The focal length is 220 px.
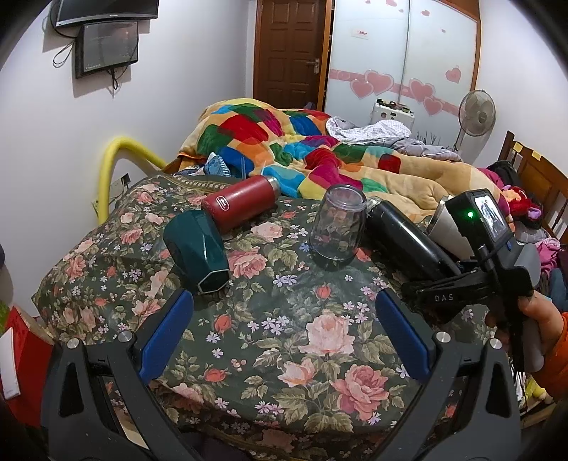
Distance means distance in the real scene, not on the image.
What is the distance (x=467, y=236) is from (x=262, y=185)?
28.7 centimetres

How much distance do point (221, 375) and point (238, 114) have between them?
2.672 feet

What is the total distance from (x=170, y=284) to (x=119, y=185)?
1203 millimetres

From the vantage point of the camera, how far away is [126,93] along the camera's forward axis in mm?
833

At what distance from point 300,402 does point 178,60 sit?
1.92 m

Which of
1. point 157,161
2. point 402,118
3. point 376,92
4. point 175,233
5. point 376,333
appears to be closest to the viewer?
point 376,333

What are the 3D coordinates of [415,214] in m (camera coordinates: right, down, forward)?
(0.373, -0.040, 0.542)

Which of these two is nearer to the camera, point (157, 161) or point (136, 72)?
point (136, 72)

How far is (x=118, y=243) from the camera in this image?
33.5 centimetres

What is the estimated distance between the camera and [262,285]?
10.48 inches

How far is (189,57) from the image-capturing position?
48.37 inches

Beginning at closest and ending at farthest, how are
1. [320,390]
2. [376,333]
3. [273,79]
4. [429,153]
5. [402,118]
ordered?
[320,390] → [376,333] → [429,153] → [402,118] → [273,79]

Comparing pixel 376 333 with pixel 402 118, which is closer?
pixel 376 333

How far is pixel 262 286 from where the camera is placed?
0.870 feet

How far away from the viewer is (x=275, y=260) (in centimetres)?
29.6

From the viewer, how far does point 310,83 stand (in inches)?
86.85

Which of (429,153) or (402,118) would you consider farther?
(402,118)

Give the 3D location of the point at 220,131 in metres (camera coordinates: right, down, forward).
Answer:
(-0.223, -0.340, 0.687)

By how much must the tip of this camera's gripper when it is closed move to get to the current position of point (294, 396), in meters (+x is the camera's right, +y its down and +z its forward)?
(0.010, 0.130, 0.037)

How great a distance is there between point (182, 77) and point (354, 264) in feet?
5.95

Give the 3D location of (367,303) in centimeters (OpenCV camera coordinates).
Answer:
(10.2, 9.3, 24.6)

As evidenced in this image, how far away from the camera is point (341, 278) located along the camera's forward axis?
273mm

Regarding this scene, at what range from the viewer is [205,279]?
222mm

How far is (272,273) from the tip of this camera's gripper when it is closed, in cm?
15.2

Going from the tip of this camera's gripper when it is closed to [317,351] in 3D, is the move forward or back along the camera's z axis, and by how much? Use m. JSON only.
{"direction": "forward", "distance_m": 0.073}

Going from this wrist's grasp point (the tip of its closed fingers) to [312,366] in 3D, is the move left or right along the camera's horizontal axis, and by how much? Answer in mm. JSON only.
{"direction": "right", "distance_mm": 30}

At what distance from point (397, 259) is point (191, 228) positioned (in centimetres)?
26.8
